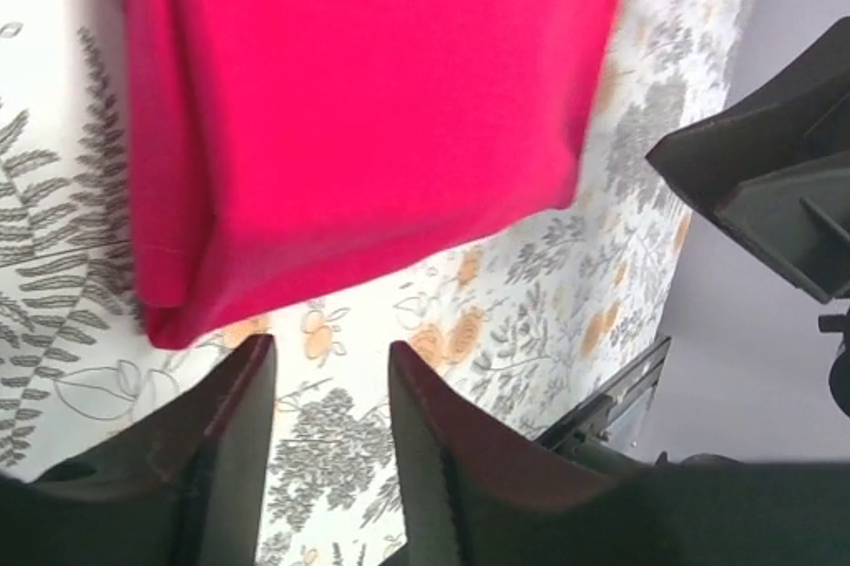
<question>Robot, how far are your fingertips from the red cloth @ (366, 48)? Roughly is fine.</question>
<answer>76 millimeters.</answer>
